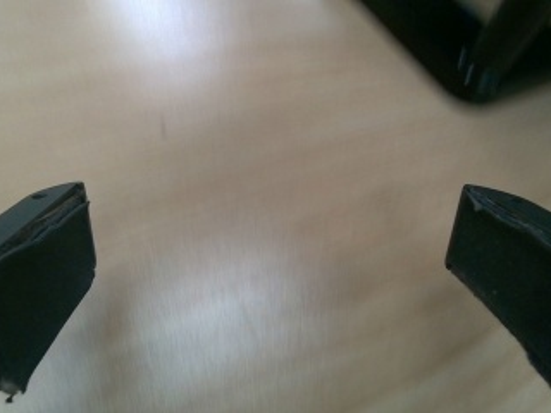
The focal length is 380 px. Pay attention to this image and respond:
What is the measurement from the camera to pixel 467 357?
119 millimetres

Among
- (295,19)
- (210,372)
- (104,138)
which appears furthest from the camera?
(295,19)

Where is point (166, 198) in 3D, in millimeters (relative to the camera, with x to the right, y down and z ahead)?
(-40, -3, 134)

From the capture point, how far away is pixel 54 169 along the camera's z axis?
0.134 metres

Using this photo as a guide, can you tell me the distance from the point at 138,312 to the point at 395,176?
108mm

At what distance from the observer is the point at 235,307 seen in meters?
0.117

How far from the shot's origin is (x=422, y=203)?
0.147 m

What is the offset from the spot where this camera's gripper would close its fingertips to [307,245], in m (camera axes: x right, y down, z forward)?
(0.010, 0.011, 0.019)

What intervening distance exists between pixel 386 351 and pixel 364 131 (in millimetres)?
90

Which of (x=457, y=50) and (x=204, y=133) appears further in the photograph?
(x=457, y=50)

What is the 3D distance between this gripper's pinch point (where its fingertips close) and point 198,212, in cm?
3.5

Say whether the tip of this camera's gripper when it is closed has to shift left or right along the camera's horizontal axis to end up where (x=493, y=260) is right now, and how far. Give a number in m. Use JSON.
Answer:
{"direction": "right", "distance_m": 0.043}

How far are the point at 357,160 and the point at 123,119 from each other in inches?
3.83

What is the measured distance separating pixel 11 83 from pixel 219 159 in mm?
99

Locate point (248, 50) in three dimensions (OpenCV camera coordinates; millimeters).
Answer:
(-13, -75, 178)

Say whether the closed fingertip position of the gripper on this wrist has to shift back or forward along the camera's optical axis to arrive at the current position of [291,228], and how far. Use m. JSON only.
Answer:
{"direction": "forward", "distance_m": 0.022}

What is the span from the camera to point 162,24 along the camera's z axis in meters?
0.179

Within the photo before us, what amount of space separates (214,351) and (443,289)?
3.07 inches

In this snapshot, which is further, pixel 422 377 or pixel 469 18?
pixel 469 18

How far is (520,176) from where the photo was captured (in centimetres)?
16.0

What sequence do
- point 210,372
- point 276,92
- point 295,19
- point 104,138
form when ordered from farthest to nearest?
point 295,19, point 276,92, point 104,138, point 210,372

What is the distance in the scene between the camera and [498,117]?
177 millimetres

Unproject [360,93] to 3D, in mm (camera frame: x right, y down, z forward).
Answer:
(39, -52, 174)

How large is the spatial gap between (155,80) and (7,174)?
0.235 ft

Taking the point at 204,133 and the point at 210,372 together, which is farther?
the point at 204,133

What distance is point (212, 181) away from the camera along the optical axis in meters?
0.140

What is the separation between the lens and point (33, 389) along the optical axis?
98 mm
